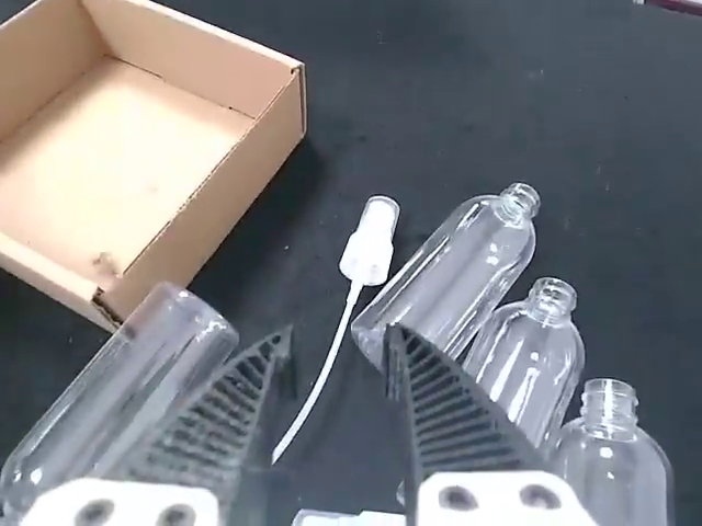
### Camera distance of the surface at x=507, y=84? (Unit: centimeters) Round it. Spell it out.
thirty centimetres

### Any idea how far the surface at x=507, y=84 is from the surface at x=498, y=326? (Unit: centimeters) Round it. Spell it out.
seventeen centimetres

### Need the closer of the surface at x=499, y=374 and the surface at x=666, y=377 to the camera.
the surface at x=499, y=374

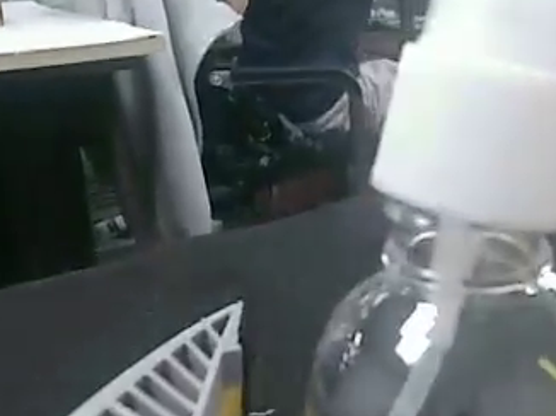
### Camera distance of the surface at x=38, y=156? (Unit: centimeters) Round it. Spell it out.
one hundred thirty-six centimetres

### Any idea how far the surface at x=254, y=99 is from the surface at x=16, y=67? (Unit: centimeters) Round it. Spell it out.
fifty-eight centimetres

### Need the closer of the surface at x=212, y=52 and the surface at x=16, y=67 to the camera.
the surface at x=16, y=67

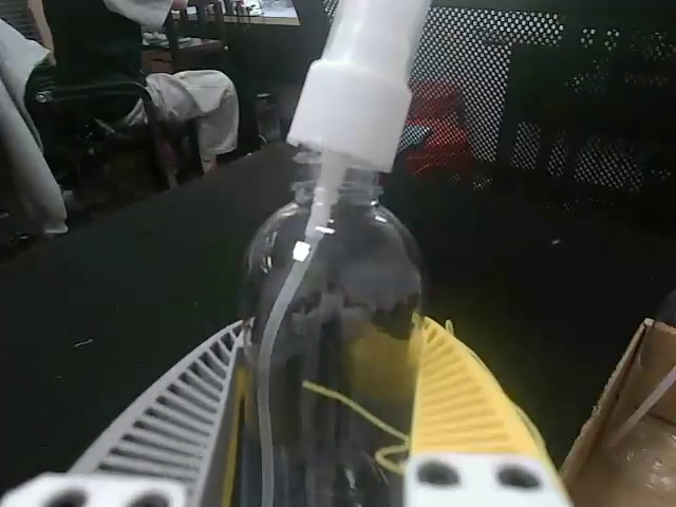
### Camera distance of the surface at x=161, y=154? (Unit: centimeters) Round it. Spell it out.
one hundred eighty-two centimetres

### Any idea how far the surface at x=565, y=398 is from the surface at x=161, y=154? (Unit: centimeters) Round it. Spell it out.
one hundred seventy-nine centimetres

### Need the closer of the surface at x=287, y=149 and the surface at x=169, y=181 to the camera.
the surface at x=287, y=149

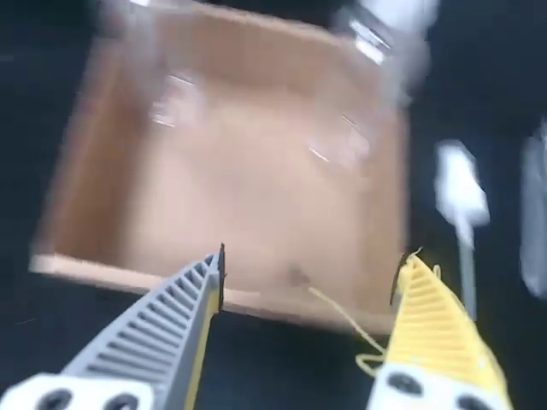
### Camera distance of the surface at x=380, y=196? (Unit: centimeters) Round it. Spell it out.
twenty-four centimetres

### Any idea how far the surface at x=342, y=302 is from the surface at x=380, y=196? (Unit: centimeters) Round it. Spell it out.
seven centimetres

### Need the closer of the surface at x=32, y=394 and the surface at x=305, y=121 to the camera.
the surface at x=32, y=394

